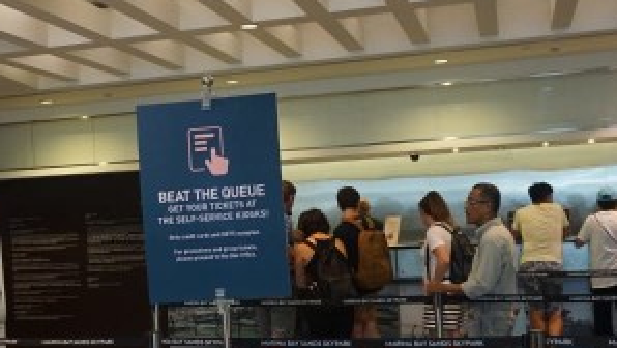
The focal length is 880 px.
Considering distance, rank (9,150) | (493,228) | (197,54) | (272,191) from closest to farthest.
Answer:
(272,191), (493,228), (197,54), (9,150)

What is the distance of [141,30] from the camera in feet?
24.7

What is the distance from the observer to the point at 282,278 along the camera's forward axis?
3764 mm

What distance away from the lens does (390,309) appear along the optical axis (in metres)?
9.50

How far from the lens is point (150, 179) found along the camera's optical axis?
385 cm

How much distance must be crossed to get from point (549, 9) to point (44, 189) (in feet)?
20.0

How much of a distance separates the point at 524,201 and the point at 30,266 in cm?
596

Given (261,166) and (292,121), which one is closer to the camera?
(261,166)

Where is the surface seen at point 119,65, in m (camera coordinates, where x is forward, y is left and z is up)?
(8.87, 1.93, 1.11)

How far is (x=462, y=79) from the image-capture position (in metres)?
9.42

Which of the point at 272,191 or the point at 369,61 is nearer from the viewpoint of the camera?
the point at 272,191

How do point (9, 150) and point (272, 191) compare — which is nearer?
point (272, 191)

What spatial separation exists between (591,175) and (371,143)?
265cm

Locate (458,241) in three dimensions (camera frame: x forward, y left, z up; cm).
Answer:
(635, -104, -47)

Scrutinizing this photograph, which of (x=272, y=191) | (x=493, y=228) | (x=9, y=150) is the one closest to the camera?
(x=272, y=191)

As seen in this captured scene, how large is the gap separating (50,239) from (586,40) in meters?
6.39

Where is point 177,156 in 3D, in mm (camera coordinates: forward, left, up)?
(3836, 577, 77)

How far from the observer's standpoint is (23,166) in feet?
34.5

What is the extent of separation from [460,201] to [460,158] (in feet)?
1.69

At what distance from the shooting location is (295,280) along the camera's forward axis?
7.12m

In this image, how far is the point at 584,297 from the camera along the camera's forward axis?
6376 mm

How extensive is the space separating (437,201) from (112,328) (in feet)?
18.1

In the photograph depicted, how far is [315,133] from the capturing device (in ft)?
32.0
